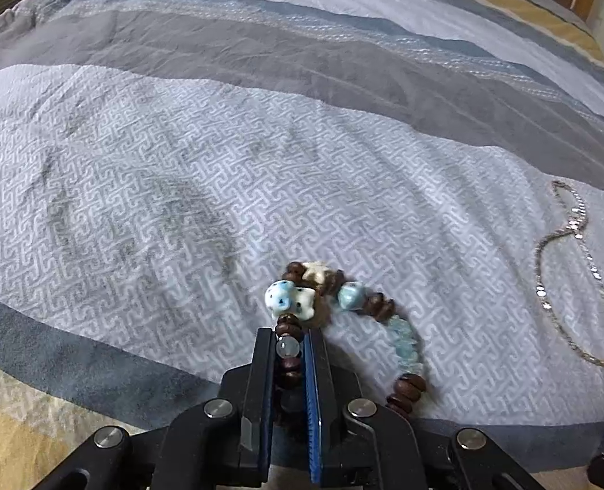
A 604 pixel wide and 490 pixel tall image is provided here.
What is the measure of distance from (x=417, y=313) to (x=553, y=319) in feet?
0.256

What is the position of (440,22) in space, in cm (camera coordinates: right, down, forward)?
(21.6, -34.2, 43.7)

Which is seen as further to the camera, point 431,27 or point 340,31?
point 431,27

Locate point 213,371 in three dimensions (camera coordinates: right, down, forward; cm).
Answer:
(-2.8, 4.1, 10.6)

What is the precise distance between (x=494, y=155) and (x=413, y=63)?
0.145m

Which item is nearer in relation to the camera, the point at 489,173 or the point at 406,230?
the point at 406,230

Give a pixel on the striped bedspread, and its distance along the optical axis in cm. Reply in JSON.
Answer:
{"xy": [165, 143], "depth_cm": 16.8}

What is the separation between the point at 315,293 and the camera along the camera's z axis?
12.9 centimetres

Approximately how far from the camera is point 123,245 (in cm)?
12.6

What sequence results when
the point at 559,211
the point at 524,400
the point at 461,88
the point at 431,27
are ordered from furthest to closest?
1. the point at 431,27
2. the point at 461,88
3. the point at 559,211
4. the point at 524,400

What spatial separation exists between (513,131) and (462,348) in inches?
8.33

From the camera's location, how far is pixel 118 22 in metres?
0.275

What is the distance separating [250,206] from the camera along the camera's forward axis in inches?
5.99

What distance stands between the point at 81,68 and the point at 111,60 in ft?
0.082

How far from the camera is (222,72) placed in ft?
0.736

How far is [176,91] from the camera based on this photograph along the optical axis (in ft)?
0.657

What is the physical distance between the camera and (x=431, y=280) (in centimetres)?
14.3

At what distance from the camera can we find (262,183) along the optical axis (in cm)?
16.2
